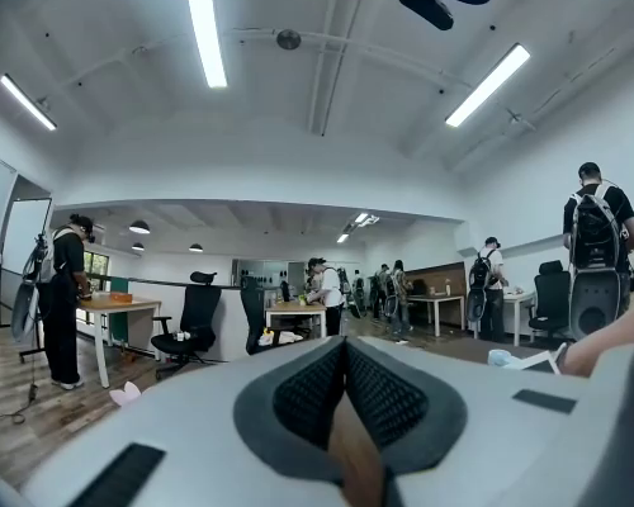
- i need the depth for the surface at <362, 138>
- It's 283 cm away.
- Measure the straight-line distance from the surface at <493, 185> to the surface at <393, 190>.
- My estimate is 179 cm.
- Between the surface at <362, 138> and the surface at <222, 192>, what's the distance?
- Around 235 cm.
- How far into the scene is the surface at <396, 278>, counting from the camera?
- Somewhere near 412 cm.
